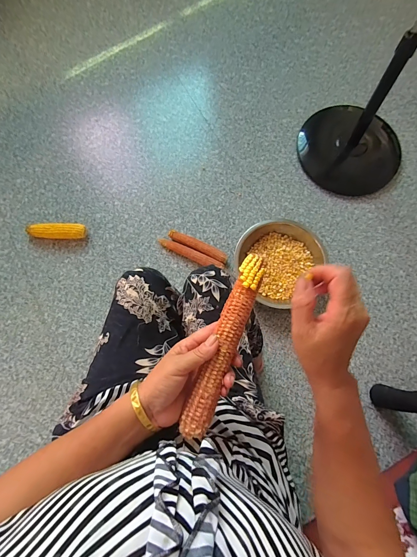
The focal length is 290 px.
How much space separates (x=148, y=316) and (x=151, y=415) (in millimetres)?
234

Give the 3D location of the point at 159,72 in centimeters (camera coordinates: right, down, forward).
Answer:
(-20.1, -84.4, 118.2)

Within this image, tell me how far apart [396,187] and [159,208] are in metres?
0.85

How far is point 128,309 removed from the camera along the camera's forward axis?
0.52 metres

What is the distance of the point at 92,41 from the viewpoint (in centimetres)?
124.6

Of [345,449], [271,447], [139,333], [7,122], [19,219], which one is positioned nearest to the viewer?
[345,449]

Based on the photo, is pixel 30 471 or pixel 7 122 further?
pixel 7 122

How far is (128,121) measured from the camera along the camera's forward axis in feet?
3.66

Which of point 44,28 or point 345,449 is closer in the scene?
point 345,449

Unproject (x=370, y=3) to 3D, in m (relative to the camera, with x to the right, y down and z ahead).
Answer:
(0.714, -1.208, 1.271)

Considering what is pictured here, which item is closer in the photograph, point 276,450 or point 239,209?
point 276,450

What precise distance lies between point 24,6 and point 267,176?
1.38 m

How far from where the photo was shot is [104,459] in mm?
294

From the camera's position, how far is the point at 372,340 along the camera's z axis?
901 millimetres

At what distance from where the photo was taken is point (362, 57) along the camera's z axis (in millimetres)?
1197

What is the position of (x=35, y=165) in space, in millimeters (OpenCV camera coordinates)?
(-629, -412, 1050)

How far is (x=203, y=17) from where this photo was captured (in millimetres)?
1278

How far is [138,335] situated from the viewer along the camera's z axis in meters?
0.50

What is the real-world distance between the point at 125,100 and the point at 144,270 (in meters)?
0.93

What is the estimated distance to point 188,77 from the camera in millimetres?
1183

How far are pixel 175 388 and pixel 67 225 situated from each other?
81.5 cm

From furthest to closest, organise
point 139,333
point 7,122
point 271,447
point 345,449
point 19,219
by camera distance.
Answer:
point 7,122
point 19,219
point 139,333
point 271,447
point 345,449

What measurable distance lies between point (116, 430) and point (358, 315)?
0.27m
